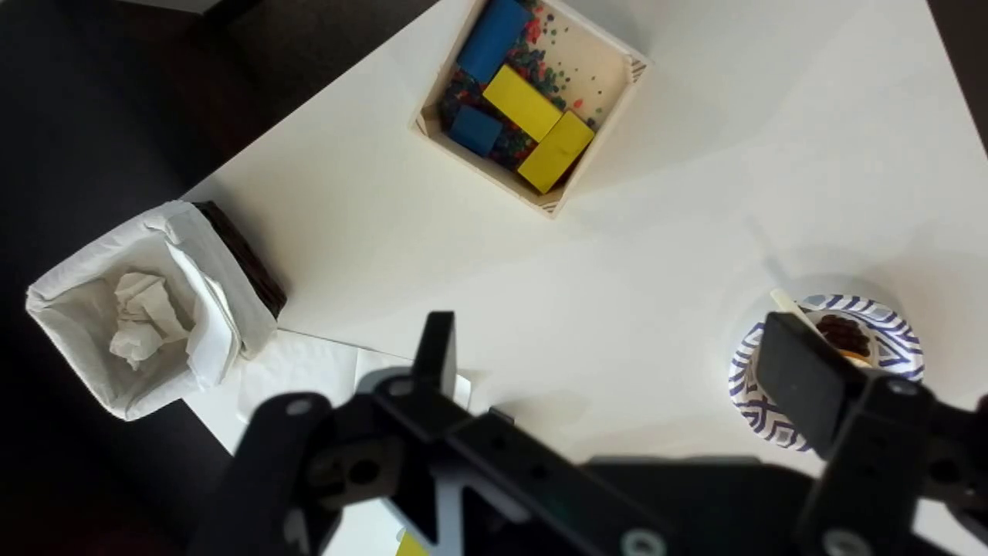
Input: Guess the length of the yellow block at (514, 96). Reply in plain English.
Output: At its longest, the yellow block at (514, 96) measures roughly 6.0cm.
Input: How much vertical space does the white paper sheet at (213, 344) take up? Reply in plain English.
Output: In this pose, the height of the white paper sheet at (213, 344) is 10.5cm.
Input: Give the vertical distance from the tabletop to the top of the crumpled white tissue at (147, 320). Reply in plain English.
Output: Measured up from the tabletop, the highest point of the crumpled white tissue at (147, 320) is at 7.2cm.
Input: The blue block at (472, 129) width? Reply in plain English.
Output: The blue block at (472, 129) has a width of 3.8cm.
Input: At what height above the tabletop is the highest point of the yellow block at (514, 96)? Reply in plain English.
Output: Measured up from the tabletop, the highest point of the yellow block at (514, 96) is at 1.7cm.
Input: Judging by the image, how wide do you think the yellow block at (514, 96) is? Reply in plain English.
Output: To grasp the yellow block at (514, 96), the gripper must open about 3.0cm.
